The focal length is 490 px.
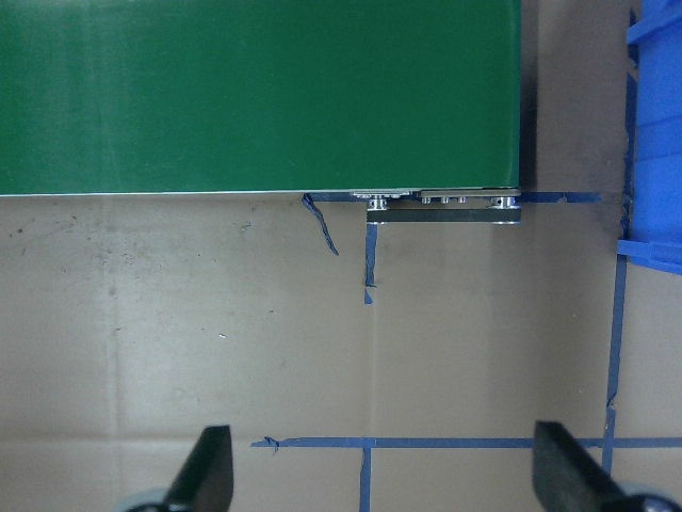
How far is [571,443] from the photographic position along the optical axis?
0.423 ft

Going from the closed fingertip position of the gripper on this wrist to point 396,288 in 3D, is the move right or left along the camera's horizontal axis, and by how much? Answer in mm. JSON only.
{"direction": "right", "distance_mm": 36}

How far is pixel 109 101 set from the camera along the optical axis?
1.256 feet

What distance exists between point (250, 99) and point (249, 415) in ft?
0.96

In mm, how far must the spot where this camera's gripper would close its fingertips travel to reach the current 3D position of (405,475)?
365

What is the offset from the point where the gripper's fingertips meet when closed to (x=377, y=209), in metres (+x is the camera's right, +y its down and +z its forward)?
(0.015, -0.096, 0.254)

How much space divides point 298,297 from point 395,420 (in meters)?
0.15

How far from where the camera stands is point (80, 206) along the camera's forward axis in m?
0.46

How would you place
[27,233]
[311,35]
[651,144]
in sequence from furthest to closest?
[27,233] > [651,144] > [311,35]

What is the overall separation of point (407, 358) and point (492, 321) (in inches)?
3.50

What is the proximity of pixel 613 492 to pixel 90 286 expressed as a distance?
1.534 feet

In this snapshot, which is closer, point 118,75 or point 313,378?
point 118,75

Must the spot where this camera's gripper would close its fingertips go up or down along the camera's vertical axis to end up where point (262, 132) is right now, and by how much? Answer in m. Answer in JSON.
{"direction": "up", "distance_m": 0.154}

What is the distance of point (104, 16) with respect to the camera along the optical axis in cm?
37.7

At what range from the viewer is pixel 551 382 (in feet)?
1.56

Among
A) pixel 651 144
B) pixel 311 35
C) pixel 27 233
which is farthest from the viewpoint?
pixel 27 233

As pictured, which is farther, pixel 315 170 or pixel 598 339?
pixel 598 339

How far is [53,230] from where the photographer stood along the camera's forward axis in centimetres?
46.0

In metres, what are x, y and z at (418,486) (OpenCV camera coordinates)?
(0.070, 0.231, 0.486)

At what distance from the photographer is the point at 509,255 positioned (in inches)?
18.28

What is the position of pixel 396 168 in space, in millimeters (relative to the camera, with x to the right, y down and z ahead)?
(39, -67, 388)

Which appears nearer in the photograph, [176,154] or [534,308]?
[176,154]

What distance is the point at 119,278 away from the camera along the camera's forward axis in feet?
1.53

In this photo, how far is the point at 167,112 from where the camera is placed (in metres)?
0.38

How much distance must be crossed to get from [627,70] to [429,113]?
208 millimetres

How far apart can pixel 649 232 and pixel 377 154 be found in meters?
0.25

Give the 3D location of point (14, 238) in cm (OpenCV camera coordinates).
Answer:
(-31.3, -1.4, 46.1)
